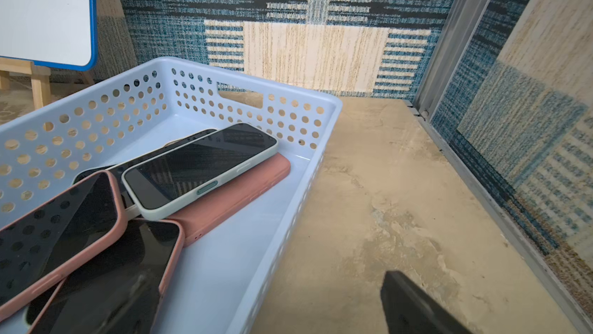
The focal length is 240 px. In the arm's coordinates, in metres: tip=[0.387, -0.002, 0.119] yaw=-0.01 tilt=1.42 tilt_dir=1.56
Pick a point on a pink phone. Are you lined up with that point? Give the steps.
Pink phone: pixel (18, 262)
Spot straight below the gripper: below the picture
Gap right in the picture ≈ -0.172 m
Gap up in the picture ≈ 0.041 m
Picture right, in the arm's axes = (cos(yaw), sin(yaw)) = (cos(-0.01), sin(-0.01)) = (1.000, -0.010)
Picture up, in the arm's axes = (-sin(yaw), cos(yaw)) = (0.010, 1.000)
Move = gap right × picture right + gap up × picture up = -0.172 × (1.000, -0.010) + 0.041 × (0.010, 1.000) = (-0.172, 0.043) m
Target = tip + move = (0.387, -0.002) + (-0.172, 0.043) = (0.215, 0.041) m
Length of the move = √((-0.172)² + 0.043²) = 0.177 m
Lined up (within 0.02 m)? 0.177 ≥ 0.02, so no
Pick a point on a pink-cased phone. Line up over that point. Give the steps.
Pink-cased phone: pixel (200, 216)
Spot straight below the gripper: below the picture
Gap right in the picture ≈ -0.066 m
Gap up in the picture ≈ 0.100 m
Picture right, in the arm's axes = (cos(yaw), sin(yaw)) = (cos(-0.01), sin(-0.01)) = (1.000, -0.010)
Picture up, in the arm's axes = (-sin(yaw), cos(yaw)) = (0.010, 1.000)
Move = gap right × picture right + gap up × picture up = -0.066 × (1.000, -0.010) + 0.100 × (0.010, 1.000) = (-0.065, 0.101) m
Target = tip + move = (0.387, -0.002) + (-0.065, 0.101) = (0.322, 0.099) m
Length of the move = √((-0.065)² + 0.101²) = 0.120 m
Lined up before the move (within 0.02 m)? 0.120 ≥ 0.02, so no
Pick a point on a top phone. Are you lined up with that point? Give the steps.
Top phone: pixel (164, 183)
Spot straight below the gripper: below the picture
Gap right in the picture ≈ -0.099 m
Gap up in the picture ≈ 0.117 m
Picture right, in the arm's axes = (cos(yaw), sin(yaw)) = (cos(-0.01), sin(-0.01)) = (1.000, -0.010)
Picture up, in the arm's axes = (-sin(yaw), cos(yaw)) = (0.010, 1.000)
Move = gap right × picture right + gap up × picture up = -0.099 × (1.000, -0.010) + 0.117 × (0.010, 1.000) = (-0.098, 0.118) m
Target = tip + move = (0.387, -0.002) + (-0.098, 0.118) = (0.289, 0.116) m
Length of the move = √((-0.098)² + 0.118²) = 0.153 m
Lined up (within 0.02 m)? 0.153 ≥ 0.02, so no
